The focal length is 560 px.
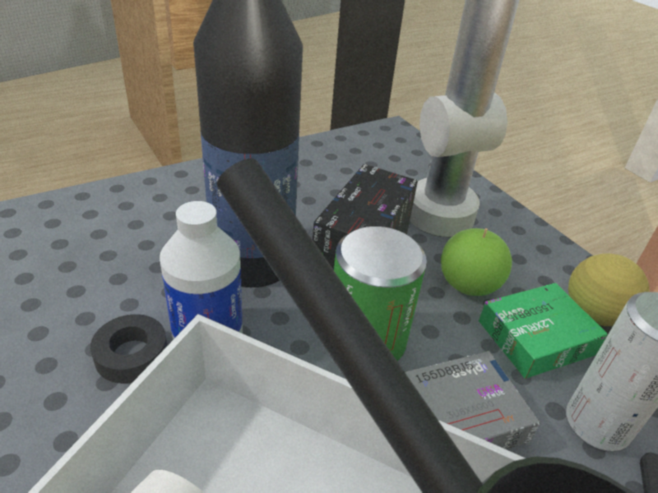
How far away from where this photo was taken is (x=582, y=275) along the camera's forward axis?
53.5 cm

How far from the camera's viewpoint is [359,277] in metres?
0.428

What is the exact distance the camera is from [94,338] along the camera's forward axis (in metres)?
0.476

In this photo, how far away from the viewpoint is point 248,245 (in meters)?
0.528

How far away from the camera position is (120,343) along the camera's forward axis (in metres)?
0.494

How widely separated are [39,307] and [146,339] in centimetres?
11.8

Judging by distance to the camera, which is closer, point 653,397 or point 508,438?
point 653,397

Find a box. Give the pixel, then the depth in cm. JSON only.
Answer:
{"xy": [541, 329], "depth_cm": 50.8}

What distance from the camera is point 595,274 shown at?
0.524m

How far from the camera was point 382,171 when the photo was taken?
610 mm

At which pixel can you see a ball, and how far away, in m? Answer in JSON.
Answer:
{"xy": [606, 286], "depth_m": 0.516}

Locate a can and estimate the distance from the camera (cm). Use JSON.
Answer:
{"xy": [620, 380], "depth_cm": 40.1}

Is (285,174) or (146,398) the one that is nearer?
(146,398)

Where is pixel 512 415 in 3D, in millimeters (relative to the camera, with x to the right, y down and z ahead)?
(144, 132, 434)

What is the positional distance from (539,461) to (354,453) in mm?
209

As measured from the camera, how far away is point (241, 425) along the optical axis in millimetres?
439

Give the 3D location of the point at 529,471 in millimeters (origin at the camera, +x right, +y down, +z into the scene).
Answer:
(89, 99, 246)

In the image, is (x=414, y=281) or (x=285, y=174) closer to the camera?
(x=414, y=281)

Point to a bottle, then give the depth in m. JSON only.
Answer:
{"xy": [201, 270], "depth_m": 0.428}

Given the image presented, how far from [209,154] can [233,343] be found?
0.549ft

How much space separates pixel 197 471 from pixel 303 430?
0.278 ft
